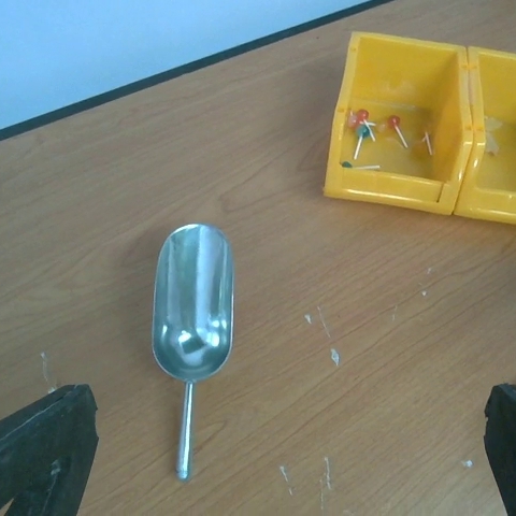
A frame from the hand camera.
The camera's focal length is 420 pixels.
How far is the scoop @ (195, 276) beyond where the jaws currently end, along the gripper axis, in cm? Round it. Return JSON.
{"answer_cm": 21}
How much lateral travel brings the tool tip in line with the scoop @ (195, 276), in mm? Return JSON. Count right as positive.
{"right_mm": -71}
